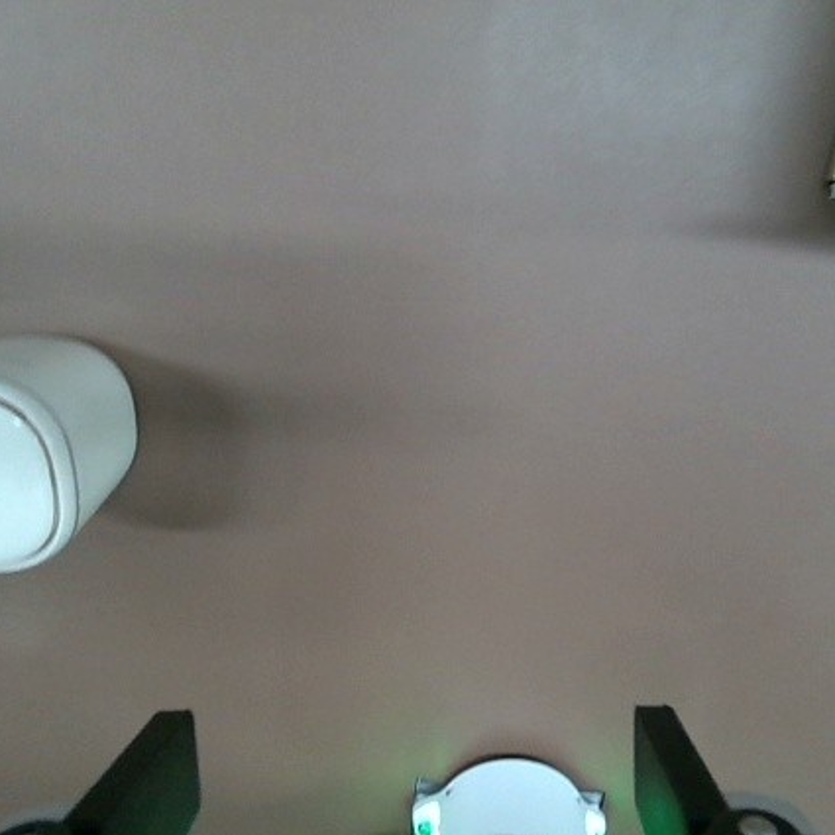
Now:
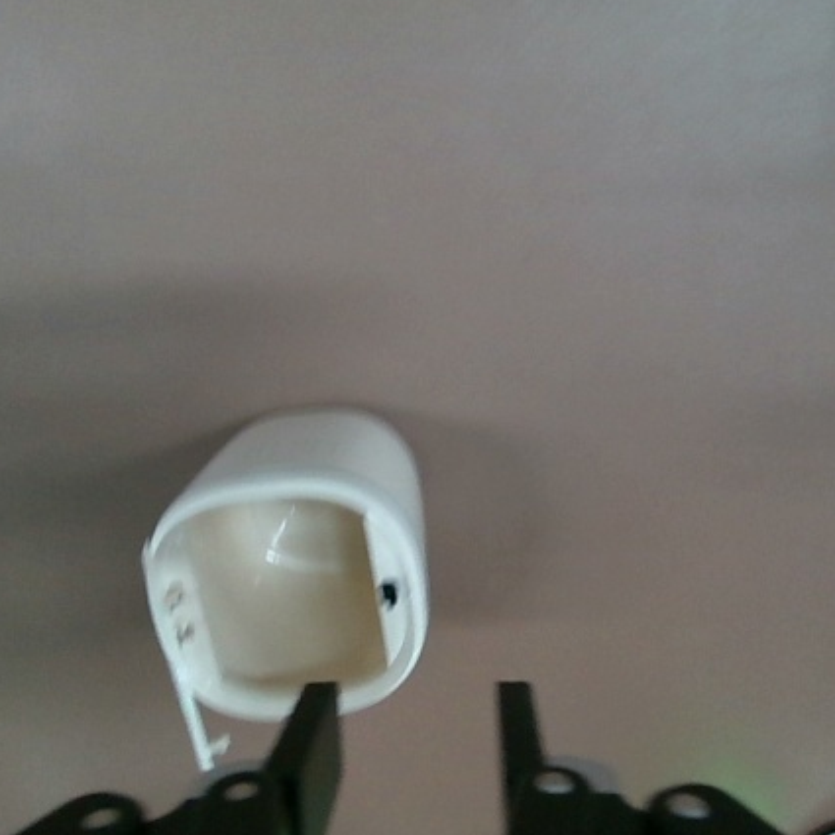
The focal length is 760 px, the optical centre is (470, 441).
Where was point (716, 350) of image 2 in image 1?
[385, 340]
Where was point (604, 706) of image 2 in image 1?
[292, 625]
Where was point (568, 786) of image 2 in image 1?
on the gripper
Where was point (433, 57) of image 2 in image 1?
[159, 71]
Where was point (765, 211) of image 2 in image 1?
[426, 233]
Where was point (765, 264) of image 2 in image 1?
[425, 276]
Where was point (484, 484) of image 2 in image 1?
[193, 421]
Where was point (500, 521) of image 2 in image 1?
[206, 454]
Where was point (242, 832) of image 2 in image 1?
on the gripper
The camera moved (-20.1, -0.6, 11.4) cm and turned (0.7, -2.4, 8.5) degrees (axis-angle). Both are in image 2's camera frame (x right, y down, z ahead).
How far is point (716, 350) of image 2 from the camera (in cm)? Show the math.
Match in image 1: (385, 340)
Lens distortion: small
Without the rotation = (385, 340) rotated by (-0.7, 2.4, -8.5) degrees = (404, 361)
Parallax in x = 404 - 716 = -312 px
Pixels from centre = 404 - 470 = -66 px
Depth = (focal length × move right - pixels from centre × move ahead) / parallax = (760 × (-20.1) - (-66) × 11.4) / (-312) = (-15276 - (-752.4)) / (-312) = -14523.6 / (-312) = 46.6 cm
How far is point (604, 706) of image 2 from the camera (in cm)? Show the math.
Match in image 1: (292, 625)
Lens distortion: small
Without the rotation = (292, 625) rotated by (-0.7, 2.4, -8.5) degrees = (354, 655)
Parallax in x = 354 - 604 = -250 px
Pixels from centre = 354 - 470 = -116 px
Depth = (focal length × move right - pixels from centre × move ahead) / parallax = (760 × (-20.1) - (-116) × 11.4) / (-250) = (-15276 - (-1322.4)) / (-250) = -13953.6 / (-250) = 55.8 cm
